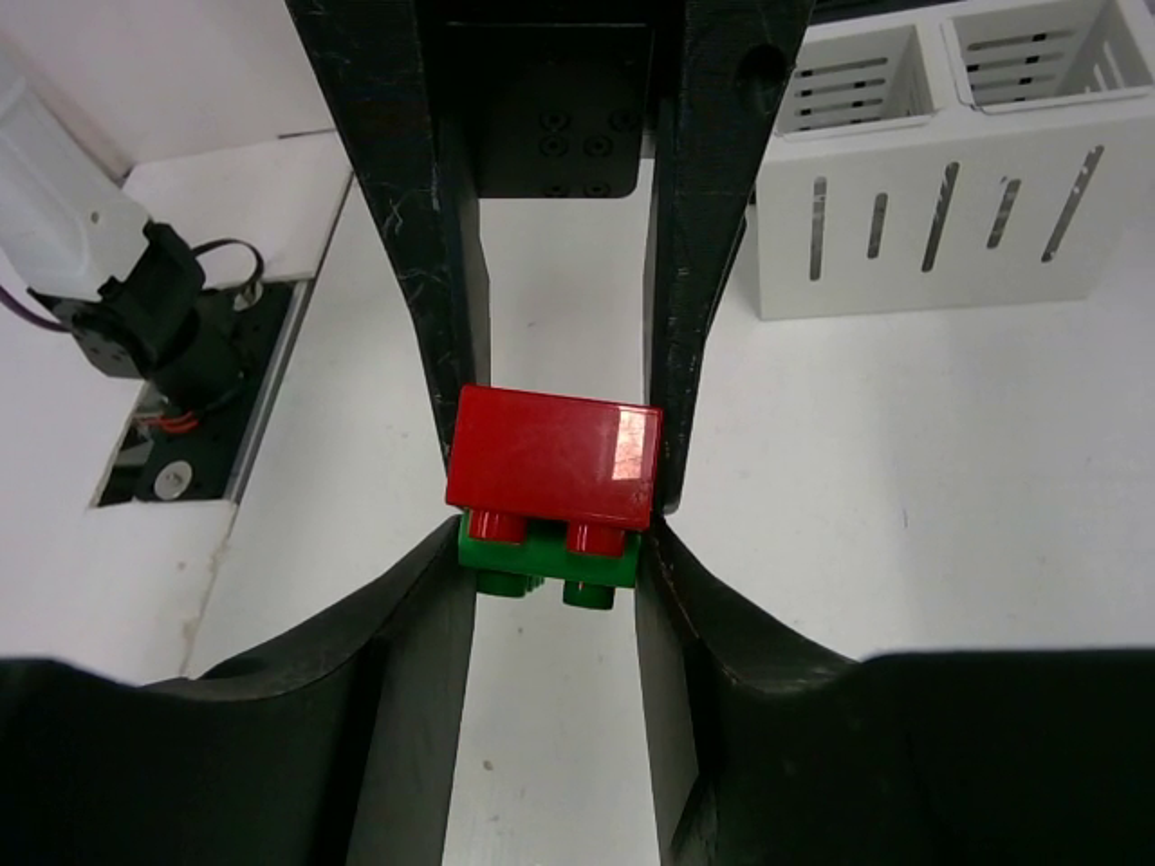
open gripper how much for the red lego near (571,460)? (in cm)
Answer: About 1.9cm across.
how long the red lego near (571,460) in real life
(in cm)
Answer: 3.2cm, roughly.
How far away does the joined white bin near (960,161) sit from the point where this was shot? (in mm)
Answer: That's 341mm.
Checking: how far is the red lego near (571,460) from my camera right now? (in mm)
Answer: About 113mm from the camera.
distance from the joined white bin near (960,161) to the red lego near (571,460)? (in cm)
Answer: About 32.4cm apart.
